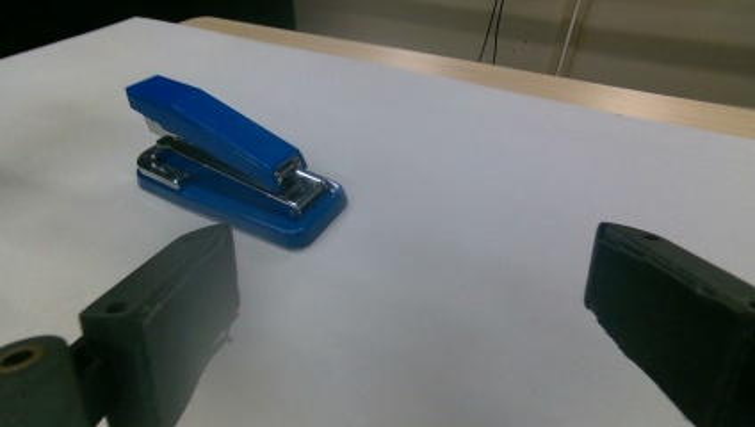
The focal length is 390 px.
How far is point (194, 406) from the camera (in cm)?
14.3
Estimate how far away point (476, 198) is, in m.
0.223
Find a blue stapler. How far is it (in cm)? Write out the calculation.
Position in the image: (221, 166)
Edges: (205, 214), (248, 118)
Span in the image = sqrt((248 - 205)^2 + (214 - 118)^2) = 105 px
True span ≈ 5.8 cm
Distance from the camera = focal length * true span / span in the image = 390 * 5.8 / 105 = 21.5 cm
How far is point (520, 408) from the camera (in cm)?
13.8
